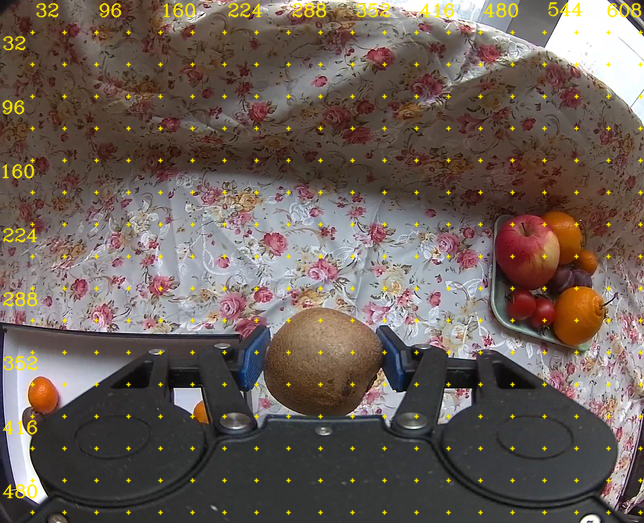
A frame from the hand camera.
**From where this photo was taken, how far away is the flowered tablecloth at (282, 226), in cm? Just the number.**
29.6

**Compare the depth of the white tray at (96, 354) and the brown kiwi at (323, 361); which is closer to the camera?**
brown kiwi

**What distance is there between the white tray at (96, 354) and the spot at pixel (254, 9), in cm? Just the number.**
37.0

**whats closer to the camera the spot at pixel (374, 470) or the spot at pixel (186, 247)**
spot at pixel (374, 470)

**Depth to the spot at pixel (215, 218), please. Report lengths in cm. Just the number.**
29.2

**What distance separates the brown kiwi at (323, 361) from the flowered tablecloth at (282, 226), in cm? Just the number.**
20.3

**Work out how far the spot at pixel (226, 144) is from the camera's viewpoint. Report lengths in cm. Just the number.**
29.8

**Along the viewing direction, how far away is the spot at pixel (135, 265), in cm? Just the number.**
26.6

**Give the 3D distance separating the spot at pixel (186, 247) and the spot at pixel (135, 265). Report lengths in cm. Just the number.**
6.2

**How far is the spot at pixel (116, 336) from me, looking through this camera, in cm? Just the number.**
20.0

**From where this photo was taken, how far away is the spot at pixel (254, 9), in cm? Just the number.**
21.0

